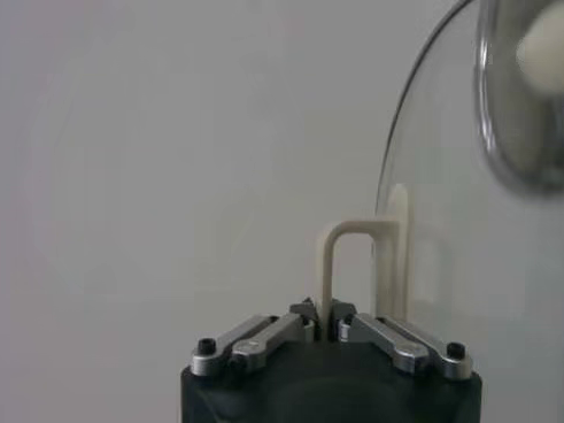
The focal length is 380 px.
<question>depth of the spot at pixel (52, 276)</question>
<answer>~24 inches</answer>
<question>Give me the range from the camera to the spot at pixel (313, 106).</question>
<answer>~22 inches</answer>
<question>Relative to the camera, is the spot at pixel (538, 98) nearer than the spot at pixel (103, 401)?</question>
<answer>Yes</answer>
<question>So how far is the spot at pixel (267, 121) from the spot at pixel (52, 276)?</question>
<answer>~16 inches</answer>
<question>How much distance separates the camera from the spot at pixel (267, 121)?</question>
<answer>~23 inches</answer>
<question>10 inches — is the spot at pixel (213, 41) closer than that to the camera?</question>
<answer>No</answer>
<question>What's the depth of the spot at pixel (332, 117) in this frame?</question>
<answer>~22 inches</answer>
